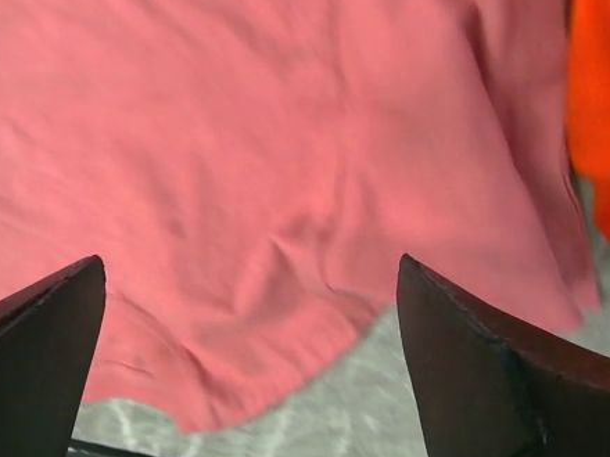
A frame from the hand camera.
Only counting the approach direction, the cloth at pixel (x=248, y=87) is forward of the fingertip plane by 13.9 cm.
